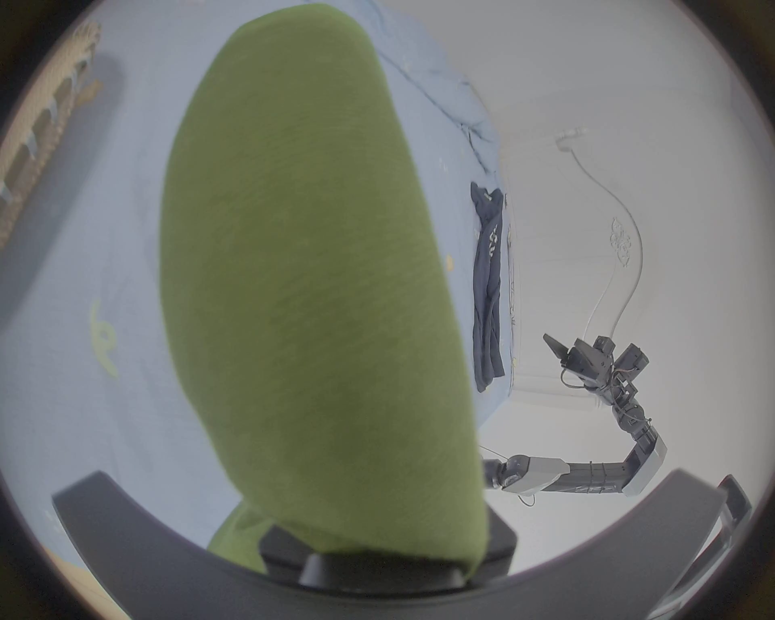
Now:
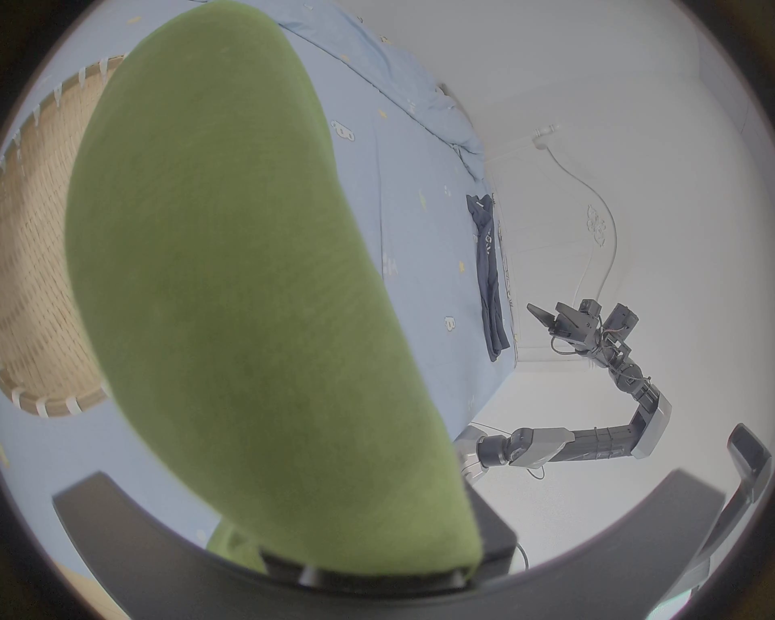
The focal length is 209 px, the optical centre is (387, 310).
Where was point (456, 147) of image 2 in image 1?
[466, 129]
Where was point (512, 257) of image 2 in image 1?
[520, 267]
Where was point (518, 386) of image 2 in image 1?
[509, 421]
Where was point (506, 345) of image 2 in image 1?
[500, 373]
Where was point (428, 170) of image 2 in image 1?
[416, 134]
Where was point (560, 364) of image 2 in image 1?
[562, 399]
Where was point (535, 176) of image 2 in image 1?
[555, 179]
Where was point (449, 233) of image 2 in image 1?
[435, 215]
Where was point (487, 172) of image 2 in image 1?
[502, 171]
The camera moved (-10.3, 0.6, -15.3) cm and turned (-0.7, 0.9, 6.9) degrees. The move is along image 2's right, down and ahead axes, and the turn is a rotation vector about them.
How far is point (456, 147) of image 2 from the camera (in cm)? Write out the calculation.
In image 1: (466, 129)
Lens distortion: too large to triangulate
Depth by eye ~ 73.3 cm
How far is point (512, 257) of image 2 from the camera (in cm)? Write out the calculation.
In image 1: (520, 267)
Lens distortion: too large to triangulate
Depth by eye ~ 107.0 cm
